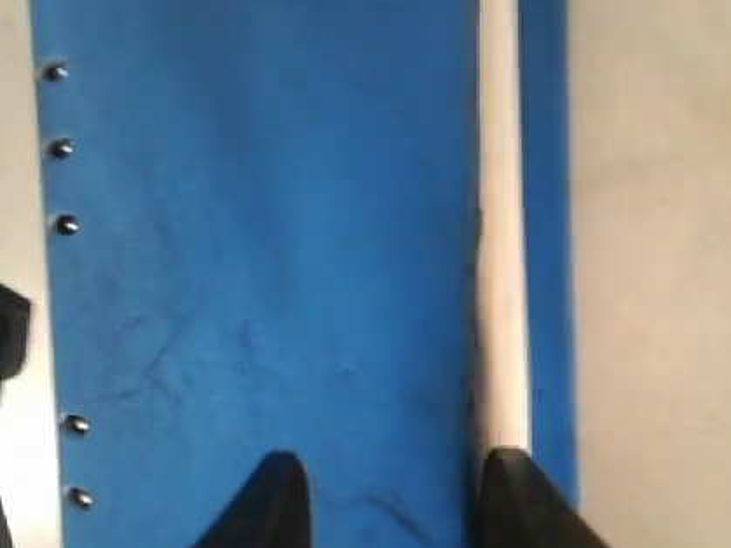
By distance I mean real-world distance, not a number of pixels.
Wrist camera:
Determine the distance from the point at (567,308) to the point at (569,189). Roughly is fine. 2 centimeters
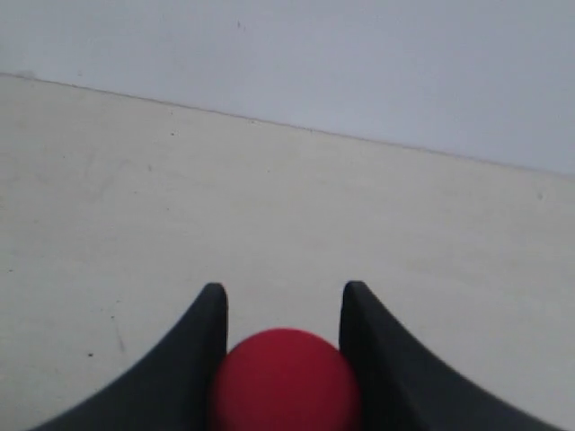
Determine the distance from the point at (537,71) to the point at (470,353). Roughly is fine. 22 centimeters
